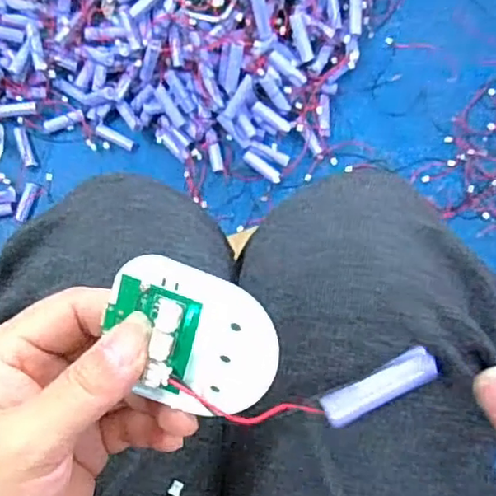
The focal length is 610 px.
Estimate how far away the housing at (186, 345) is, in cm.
19.8
